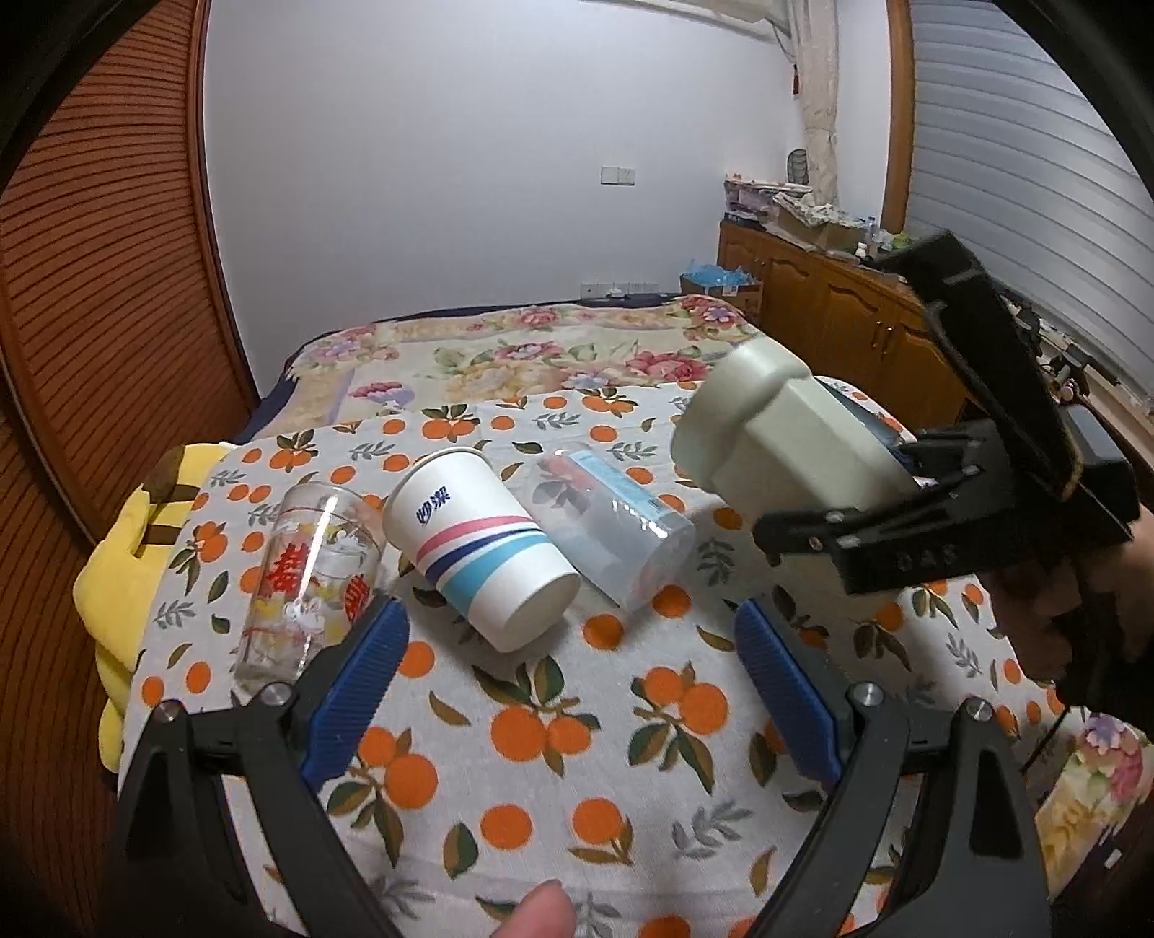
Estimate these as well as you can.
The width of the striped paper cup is 5 cm.
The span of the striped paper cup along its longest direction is 10 cm.
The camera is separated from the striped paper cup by 19 cm.
